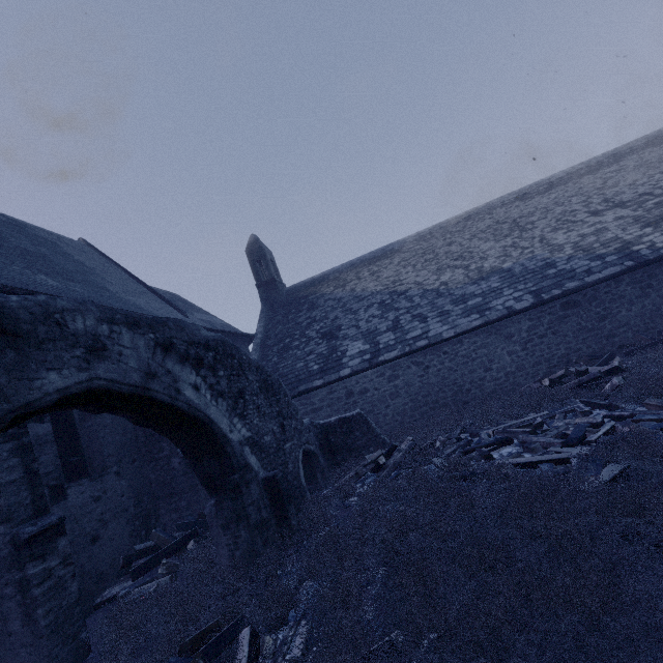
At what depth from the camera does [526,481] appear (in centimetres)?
507

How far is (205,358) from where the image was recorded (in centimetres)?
623

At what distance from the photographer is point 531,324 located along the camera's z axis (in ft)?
38.4

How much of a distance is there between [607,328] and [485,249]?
588cm

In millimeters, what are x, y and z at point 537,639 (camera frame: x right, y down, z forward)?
(1639, 2457, 2643)

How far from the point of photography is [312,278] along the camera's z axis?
20.0 m

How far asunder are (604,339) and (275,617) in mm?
12648

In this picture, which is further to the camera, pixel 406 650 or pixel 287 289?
pixel 287 289

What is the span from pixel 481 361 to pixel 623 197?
1020 centimetres

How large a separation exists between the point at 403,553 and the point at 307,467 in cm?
525

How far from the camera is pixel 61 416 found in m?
8.27

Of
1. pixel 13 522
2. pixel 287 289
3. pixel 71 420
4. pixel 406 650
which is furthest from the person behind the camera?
pixel 287 289

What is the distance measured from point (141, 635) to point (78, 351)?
401 cm

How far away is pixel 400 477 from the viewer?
711cm

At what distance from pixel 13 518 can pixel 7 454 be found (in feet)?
3.38

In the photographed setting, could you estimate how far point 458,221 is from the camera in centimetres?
1856

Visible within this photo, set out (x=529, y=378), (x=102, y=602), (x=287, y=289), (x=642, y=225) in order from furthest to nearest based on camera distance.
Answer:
(x=287, y=289)
(x=642, y=225)
(x=529, y=378)
(x=102, y=602)

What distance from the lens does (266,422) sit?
748 centimetres

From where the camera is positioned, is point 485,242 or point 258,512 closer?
point 258,512

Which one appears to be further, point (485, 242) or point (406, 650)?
point (485, 242)

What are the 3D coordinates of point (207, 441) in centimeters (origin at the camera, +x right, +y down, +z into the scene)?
(-217, 193, 581)

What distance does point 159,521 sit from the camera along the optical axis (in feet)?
30.5

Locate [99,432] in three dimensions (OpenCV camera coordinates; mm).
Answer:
(-6046, 2637, 8656)
